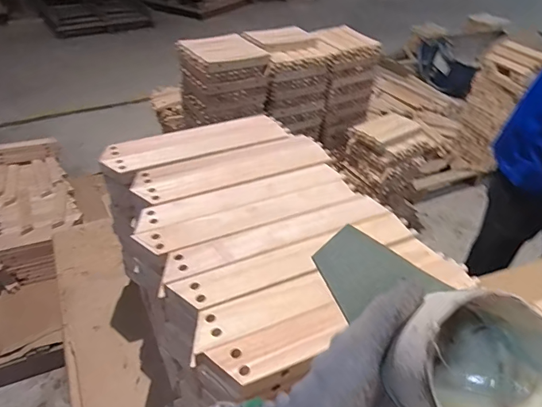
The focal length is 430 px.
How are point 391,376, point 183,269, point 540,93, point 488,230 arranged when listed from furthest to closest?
point 488,230 > point 540,93 > point 183,269 > point 391,376

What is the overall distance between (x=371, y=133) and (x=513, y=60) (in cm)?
87.6

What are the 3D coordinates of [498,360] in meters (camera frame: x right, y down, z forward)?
(0.142, 0.098, 0.274)

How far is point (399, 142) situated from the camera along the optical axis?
1759 mm

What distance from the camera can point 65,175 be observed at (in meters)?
2.001

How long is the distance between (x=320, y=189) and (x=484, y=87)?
6.508ft

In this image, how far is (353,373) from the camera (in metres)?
0.236

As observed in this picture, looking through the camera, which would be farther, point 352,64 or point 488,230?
point 352,64

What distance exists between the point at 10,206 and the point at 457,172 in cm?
214.0

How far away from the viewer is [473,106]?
2272 millimetres

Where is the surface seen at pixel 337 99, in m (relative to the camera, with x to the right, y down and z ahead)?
(0.278, -0.437, 1.820)

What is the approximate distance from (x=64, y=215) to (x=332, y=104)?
117.5 centimetres

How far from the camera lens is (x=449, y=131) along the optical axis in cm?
260.3

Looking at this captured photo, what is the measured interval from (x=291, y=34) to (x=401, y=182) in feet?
2.507

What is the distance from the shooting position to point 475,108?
226.5 cm

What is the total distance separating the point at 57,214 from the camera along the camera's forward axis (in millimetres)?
1666

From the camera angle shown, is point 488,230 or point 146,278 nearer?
point 146,278

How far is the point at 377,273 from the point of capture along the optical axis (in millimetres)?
277

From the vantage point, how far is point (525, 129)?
1.088m

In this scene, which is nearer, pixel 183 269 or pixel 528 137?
pixel 183 269

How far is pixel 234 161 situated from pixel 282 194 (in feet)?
0.322

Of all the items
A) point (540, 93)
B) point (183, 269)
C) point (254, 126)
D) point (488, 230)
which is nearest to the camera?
point (183, 269)

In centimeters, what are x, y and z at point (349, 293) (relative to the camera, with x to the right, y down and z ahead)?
(4.9, 5.6, 27.3)
